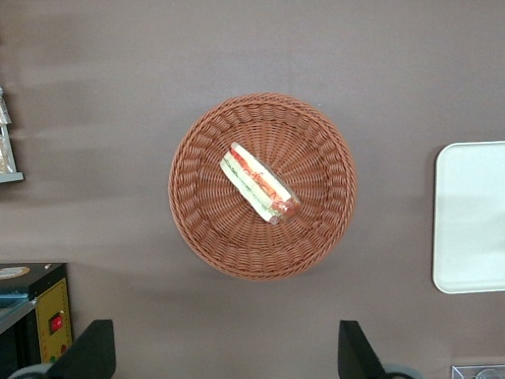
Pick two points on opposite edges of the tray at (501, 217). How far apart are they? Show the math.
Physical size ≈ 25.6 cm
Endpoints: (501, 141), (501, 290)
Apparent size = 290 - 141 = 149 px
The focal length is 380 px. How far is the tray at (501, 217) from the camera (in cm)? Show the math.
Depth = focal length · physical size / apparent size = 380 · 25.6 / 149 = 65.3 cm
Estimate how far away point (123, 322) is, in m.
0.666
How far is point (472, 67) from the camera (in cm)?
60.0
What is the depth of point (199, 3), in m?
0.580
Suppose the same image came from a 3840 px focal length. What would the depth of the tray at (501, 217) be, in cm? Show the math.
Depth = focal length · physical size / apparent size = 3840 · 25.6 / 149 = 659.8 cm
